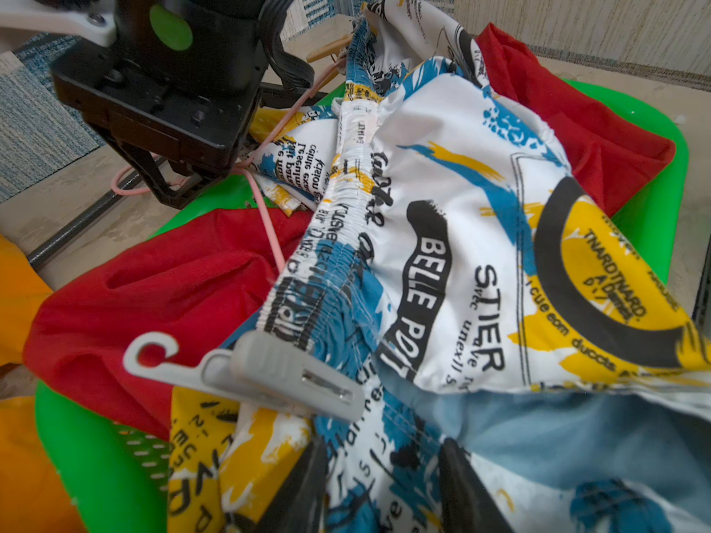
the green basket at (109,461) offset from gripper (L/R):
11.6 cm to the left
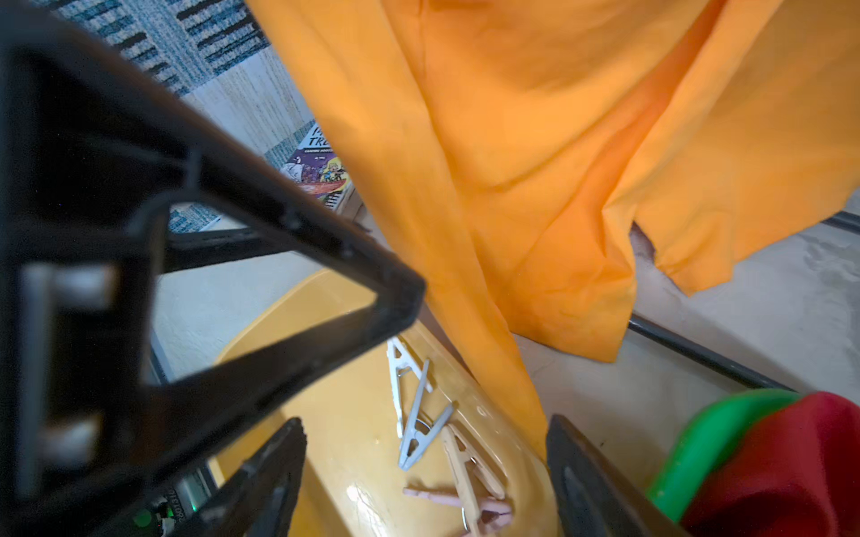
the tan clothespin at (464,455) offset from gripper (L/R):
2.8 cm to the right
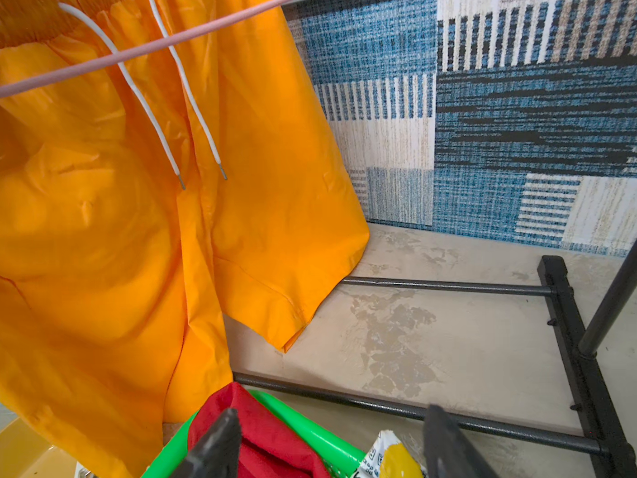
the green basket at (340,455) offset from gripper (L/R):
0.6 cm to the right
